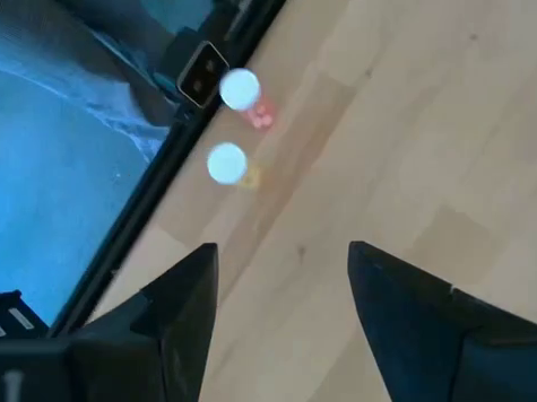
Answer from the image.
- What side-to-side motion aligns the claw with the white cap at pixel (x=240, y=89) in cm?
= left: 2.1
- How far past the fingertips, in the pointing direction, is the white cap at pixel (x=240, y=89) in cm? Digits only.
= 16.2
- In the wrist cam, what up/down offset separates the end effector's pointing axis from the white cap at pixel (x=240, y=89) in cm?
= up: 3.6
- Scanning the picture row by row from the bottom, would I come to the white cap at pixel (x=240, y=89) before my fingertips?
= no
